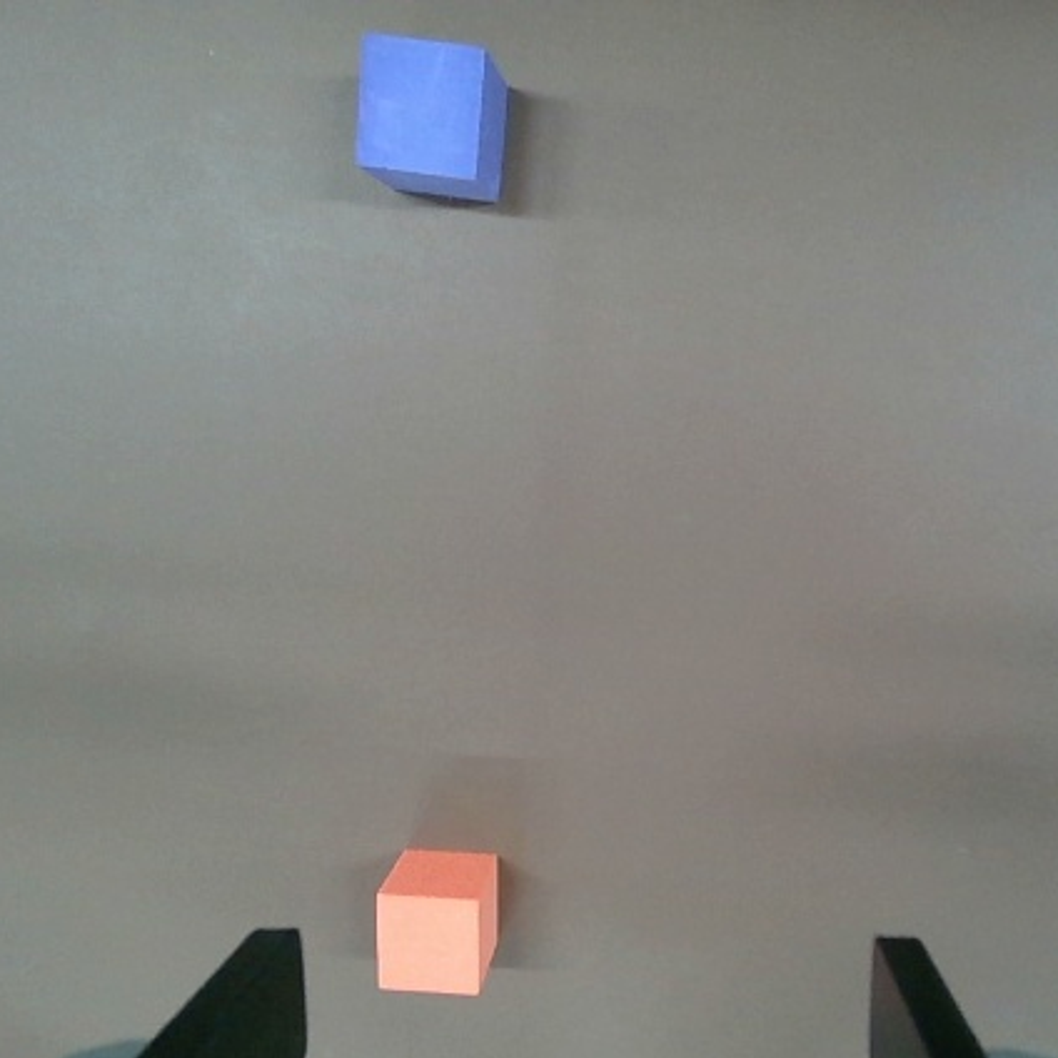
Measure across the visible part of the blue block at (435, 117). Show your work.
Actual size ≈ 7.2 cm
Edges: (361, 111), (505, 124)
Apparent size = sqrt((505 - 361)^2 + (124 - 111)^2) = 145 px
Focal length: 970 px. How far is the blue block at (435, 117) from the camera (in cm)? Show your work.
Depth = focal length * actual size / apparent size = 970 * 7.2 / 145 = 48.2 cm
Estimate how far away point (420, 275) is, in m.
0.54
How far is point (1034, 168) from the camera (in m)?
0.52
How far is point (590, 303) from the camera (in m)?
0.54
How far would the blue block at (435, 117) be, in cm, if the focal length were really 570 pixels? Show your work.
Depth = focal length * actual size / apparent size = 570 * 7.2 / 145 = 28.3 cm
